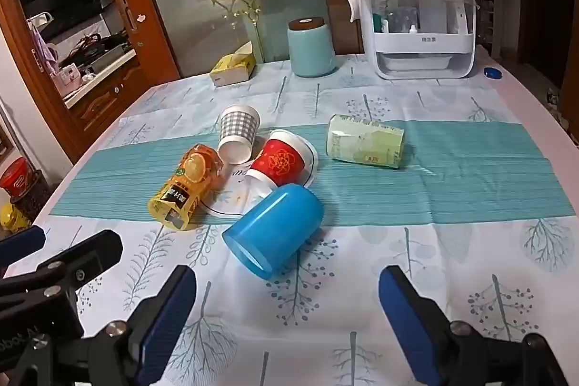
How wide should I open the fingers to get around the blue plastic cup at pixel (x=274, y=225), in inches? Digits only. 2.6
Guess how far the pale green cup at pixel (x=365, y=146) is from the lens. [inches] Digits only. 14.7
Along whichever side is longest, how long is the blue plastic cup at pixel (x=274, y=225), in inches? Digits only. 4.6
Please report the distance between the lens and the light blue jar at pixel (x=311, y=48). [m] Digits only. 0.613
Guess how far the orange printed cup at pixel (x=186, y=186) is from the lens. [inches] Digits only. 14.9
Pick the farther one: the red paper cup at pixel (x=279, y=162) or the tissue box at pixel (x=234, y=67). tissue box
